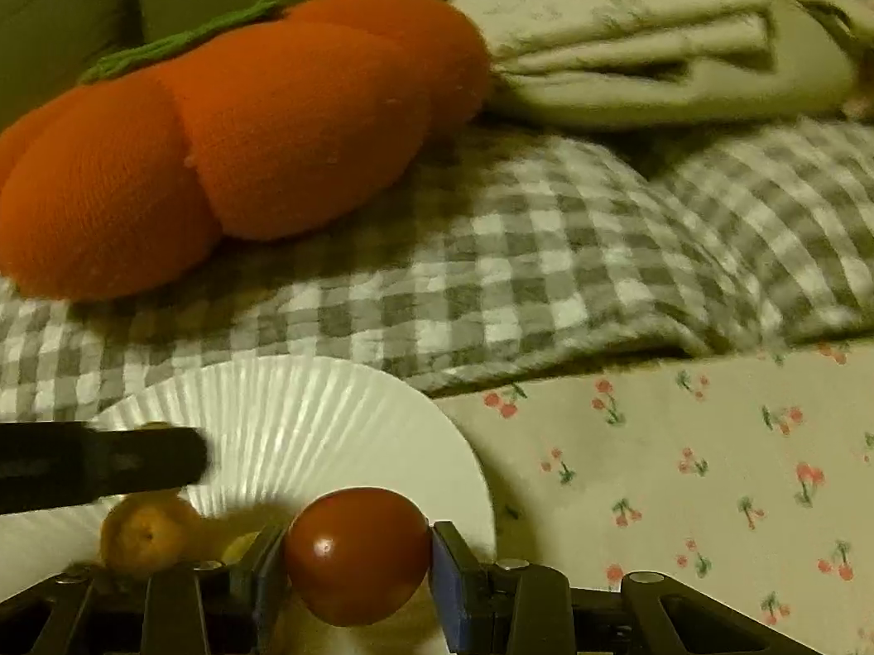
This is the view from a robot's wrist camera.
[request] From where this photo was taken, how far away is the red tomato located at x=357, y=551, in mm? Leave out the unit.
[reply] 125
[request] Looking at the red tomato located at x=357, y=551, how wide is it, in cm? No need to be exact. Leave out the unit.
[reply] 3
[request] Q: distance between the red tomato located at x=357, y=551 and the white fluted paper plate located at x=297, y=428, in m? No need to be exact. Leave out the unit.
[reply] 0.13
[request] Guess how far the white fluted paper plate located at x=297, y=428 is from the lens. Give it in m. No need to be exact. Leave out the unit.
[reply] 0.25
